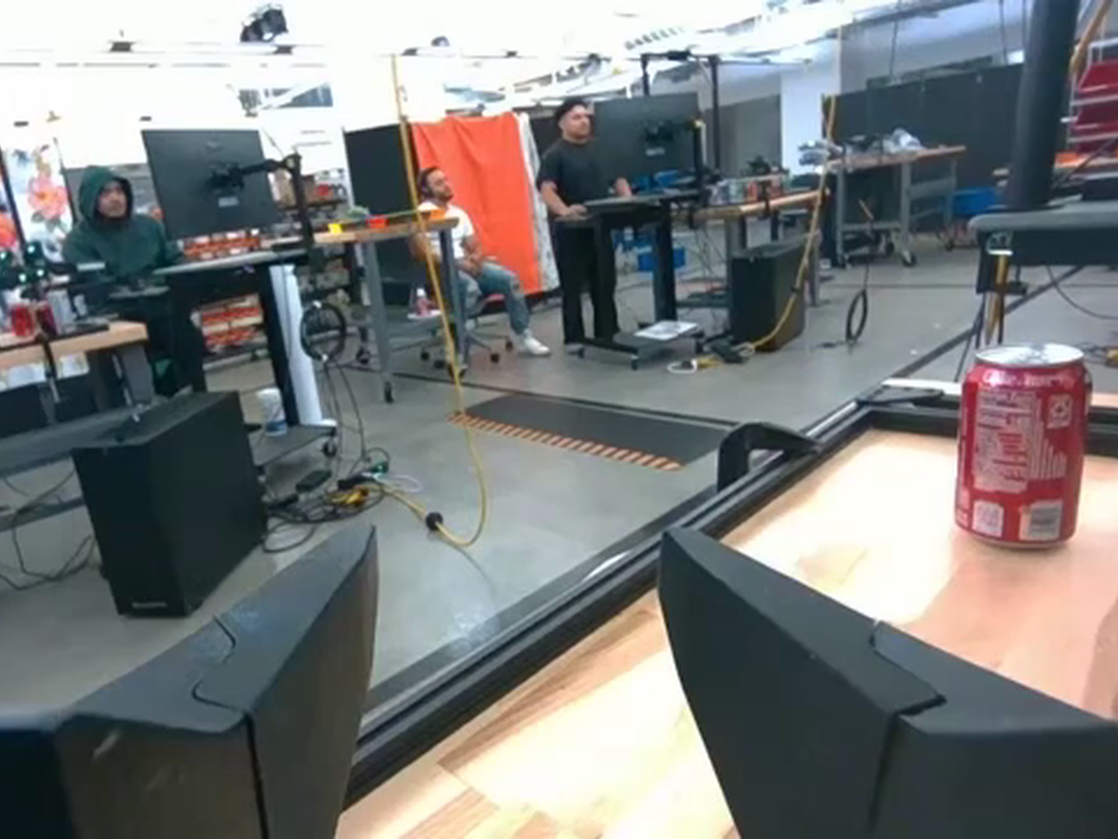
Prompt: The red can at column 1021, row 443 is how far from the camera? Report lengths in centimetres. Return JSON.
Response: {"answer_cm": 45.8}

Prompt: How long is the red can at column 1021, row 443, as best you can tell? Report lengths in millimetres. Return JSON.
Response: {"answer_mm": 127}

